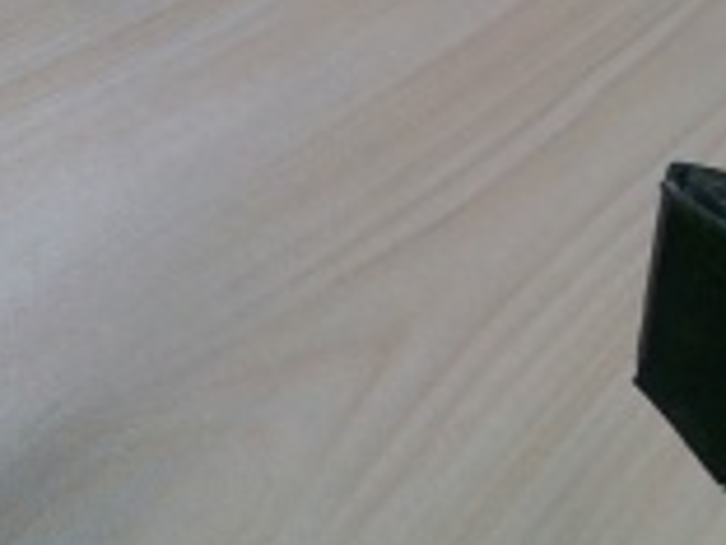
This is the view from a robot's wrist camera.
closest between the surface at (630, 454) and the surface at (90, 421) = surface at (90, 421)
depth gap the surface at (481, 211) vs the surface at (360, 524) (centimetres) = 3.7
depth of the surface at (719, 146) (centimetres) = 23.3
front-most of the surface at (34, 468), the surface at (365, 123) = surface at (34, 468)
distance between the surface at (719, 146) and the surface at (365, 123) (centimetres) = 8.5
